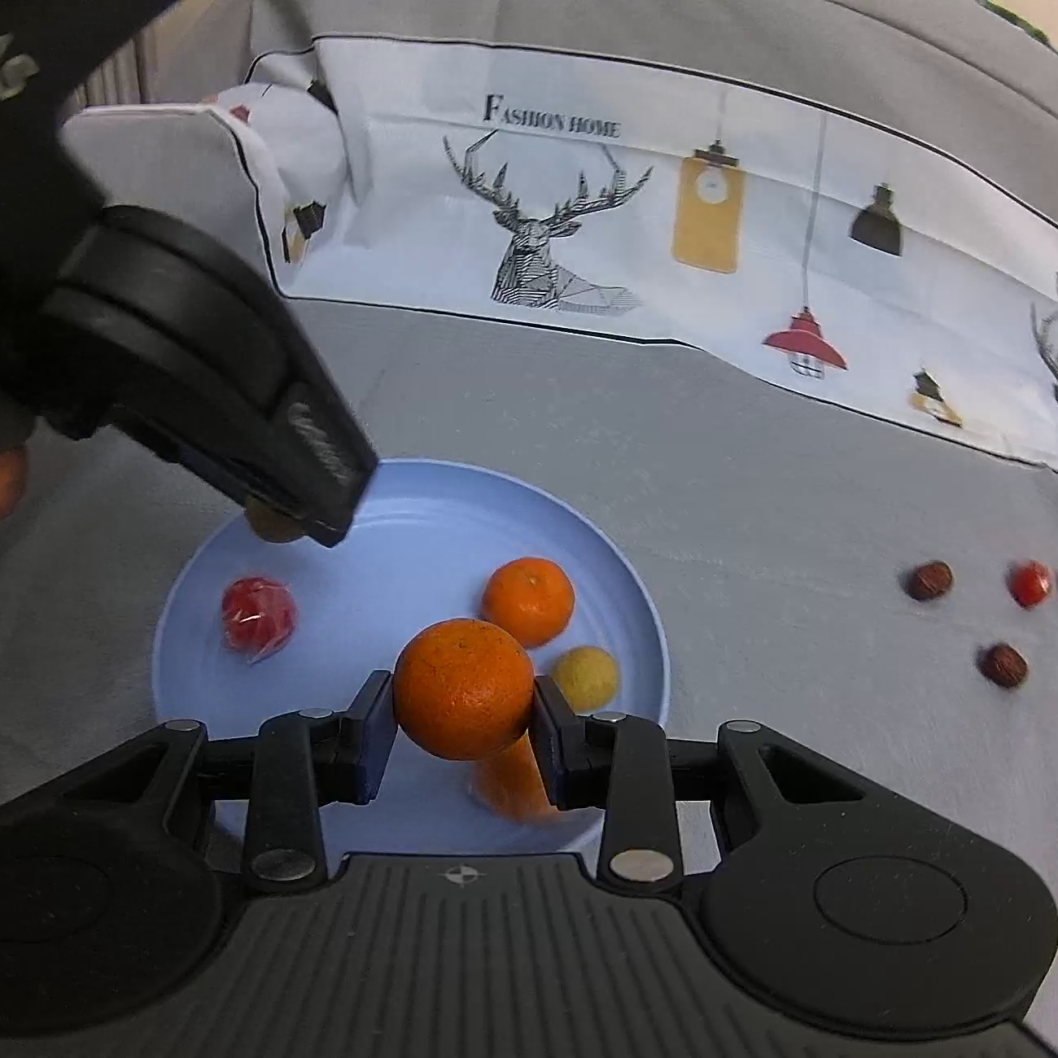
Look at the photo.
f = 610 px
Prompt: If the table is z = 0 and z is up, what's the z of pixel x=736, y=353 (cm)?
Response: ~0.0cm

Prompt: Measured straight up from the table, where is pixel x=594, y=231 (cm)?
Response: ~4.9cm

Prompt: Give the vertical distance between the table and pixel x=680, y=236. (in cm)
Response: ~6.1cm

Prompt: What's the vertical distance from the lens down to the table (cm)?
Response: ~21.4cm

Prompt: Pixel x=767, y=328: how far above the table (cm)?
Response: ~1.5cm

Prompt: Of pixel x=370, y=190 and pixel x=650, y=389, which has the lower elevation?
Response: pixel x=650, y=389

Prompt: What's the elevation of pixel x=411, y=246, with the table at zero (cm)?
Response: ~2.1cm

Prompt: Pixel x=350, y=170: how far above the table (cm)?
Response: ~8.6cm

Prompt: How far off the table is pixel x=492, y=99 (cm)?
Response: ~15.7cm

